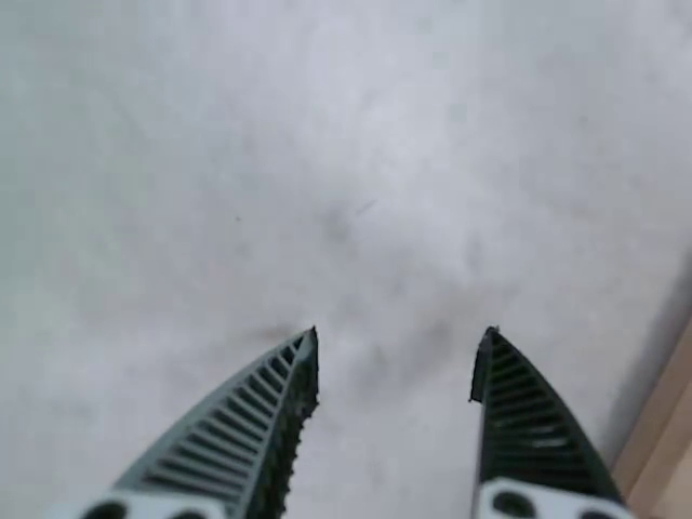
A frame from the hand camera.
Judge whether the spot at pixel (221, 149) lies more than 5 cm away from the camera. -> Yes.
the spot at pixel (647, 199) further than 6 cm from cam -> Yes.
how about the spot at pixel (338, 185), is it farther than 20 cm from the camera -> No.
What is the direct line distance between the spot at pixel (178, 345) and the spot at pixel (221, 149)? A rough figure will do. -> 5 cm.
